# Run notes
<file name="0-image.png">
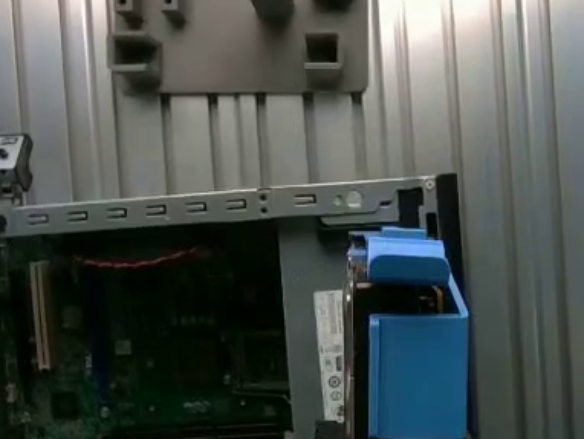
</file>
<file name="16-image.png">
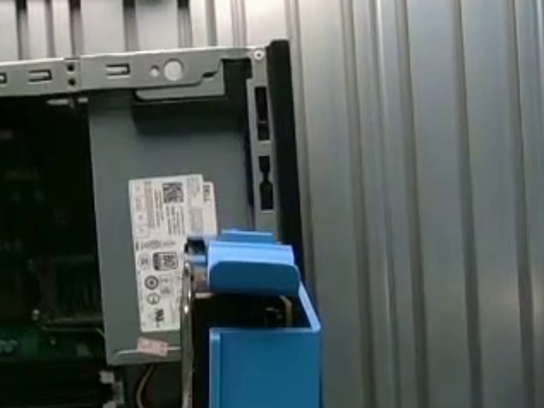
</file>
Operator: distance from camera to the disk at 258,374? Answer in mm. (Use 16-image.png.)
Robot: 117 millimetres.
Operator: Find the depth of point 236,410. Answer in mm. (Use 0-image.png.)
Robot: 494 millimetres.
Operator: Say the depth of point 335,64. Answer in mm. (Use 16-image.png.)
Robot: 509 millimetres.
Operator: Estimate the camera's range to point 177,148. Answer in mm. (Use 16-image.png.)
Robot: 339 millimetres.
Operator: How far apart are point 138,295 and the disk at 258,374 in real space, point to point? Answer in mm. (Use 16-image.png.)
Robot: 231 millimetres.
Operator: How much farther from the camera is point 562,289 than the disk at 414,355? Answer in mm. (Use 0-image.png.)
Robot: 367 millimetres.
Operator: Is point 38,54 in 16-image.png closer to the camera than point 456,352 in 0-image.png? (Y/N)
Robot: N.
